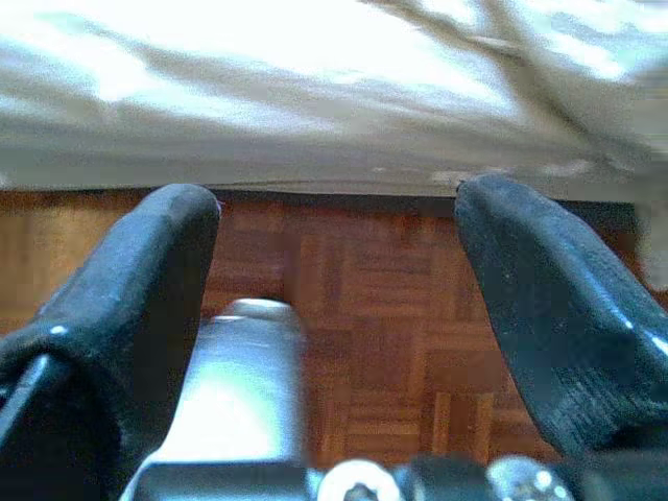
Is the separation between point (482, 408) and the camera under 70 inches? yes
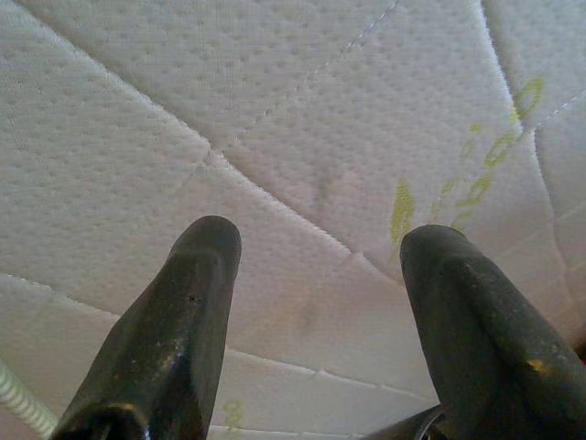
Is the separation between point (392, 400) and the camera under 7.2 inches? no
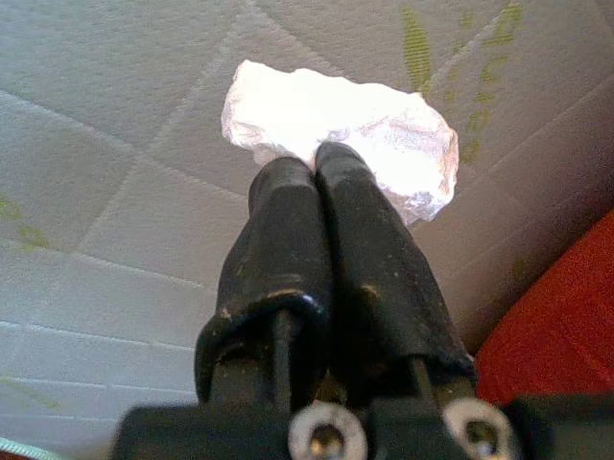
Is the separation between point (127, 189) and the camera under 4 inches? no
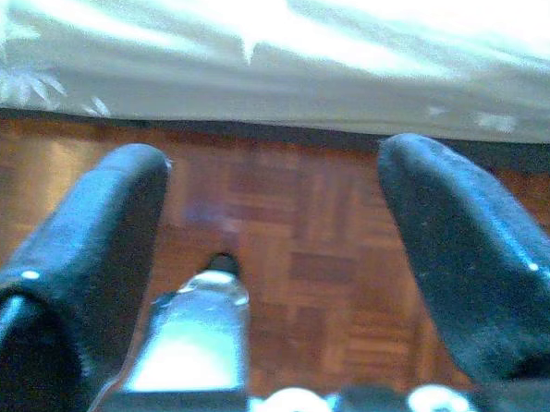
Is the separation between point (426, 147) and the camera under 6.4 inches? yes
